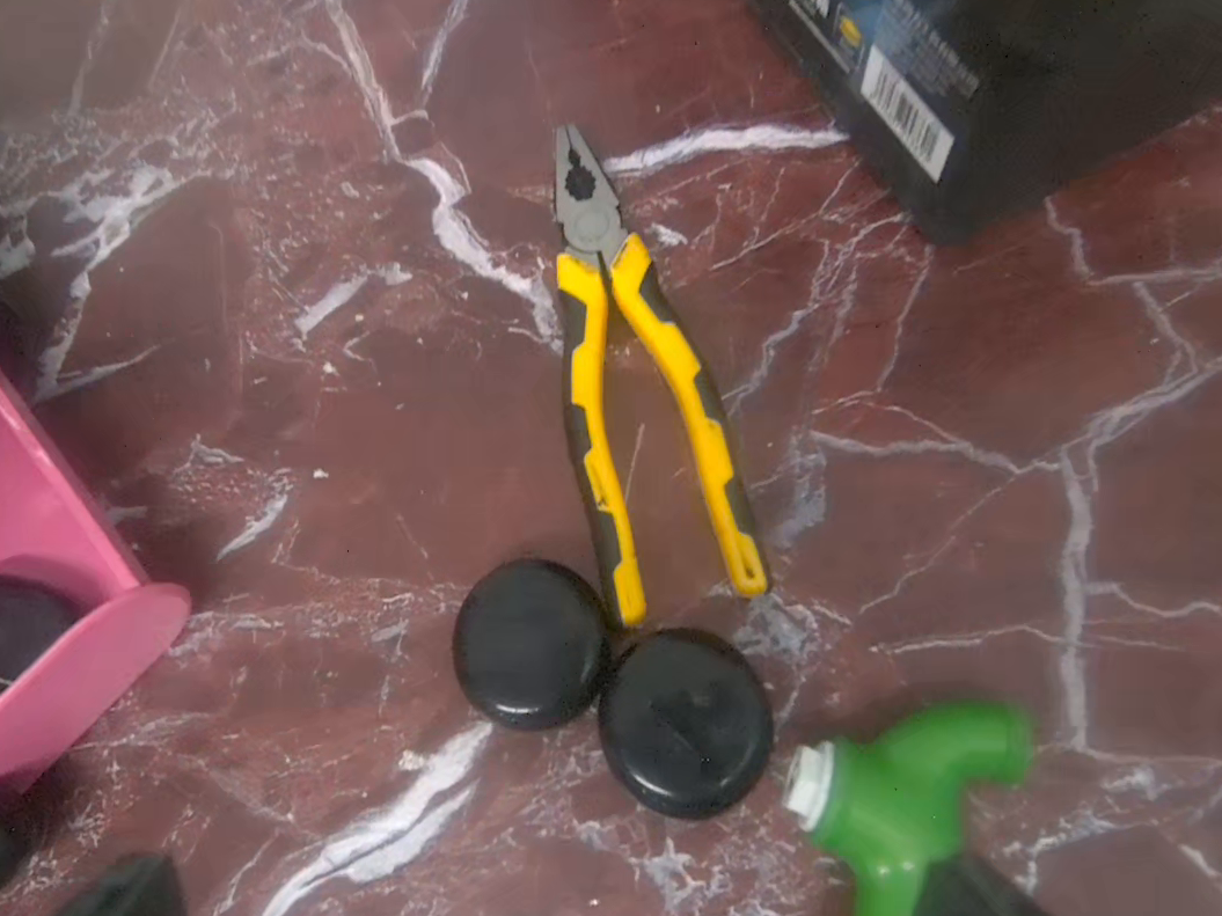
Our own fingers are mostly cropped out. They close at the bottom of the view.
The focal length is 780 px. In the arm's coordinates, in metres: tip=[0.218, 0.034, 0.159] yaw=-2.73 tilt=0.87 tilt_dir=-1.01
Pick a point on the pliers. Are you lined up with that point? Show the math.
Pliers: pixel (602, 266)
Going straight down, the gripper lands at: (635, 837)
Gap right in the image ≈ -0.002 m
Gap up in the image ≈ 0.172 m
Image right, in the arm's axes = (cos(yaw), sin(yaw)) = (cos(-2.73), sin(-2.73)) = (-0.916, -0.400)
Image up, in the arm's axes = (-sin(yaw), cos(yaw)) = (0.400, -0.916)
Move = gap right · image right + gap up · image up = -0.002 · (-0.916, -0.400) + 0.172 · (0.400, -0.916) = (0.071, -0.157) m
Goal = tip + move = (0.218, 0.034) + (0.071, -0.157) = (0.289, -0.123) m
Distance to move = √(0.071² + (-0.157)²) = 0.172 m
Lined up (within 0.02 m)? 0.172 ≥ 0.02, so no
